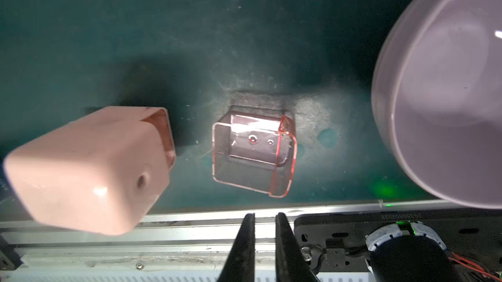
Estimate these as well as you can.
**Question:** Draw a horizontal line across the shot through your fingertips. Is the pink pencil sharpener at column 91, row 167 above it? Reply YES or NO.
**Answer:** YES

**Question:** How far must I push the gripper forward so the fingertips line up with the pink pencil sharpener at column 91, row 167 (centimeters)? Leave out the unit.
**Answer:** 2.0

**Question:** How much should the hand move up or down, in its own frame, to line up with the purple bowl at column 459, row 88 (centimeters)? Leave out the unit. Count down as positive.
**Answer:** -4.4

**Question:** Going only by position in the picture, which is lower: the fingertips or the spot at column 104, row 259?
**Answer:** the spot at column 104, row 259

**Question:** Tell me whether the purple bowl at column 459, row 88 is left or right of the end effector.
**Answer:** right

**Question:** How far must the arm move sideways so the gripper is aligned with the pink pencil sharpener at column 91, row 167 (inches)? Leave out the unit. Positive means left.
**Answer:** 3.6

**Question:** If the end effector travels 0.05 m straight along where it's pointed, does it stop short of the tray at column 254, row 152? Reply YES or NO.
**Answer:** YES

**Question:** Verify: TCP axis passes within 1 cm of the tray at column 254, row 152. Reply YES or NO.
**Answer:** NO

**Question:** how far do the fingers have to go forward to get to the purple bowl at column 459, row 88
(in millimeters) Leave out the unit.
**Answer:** 65

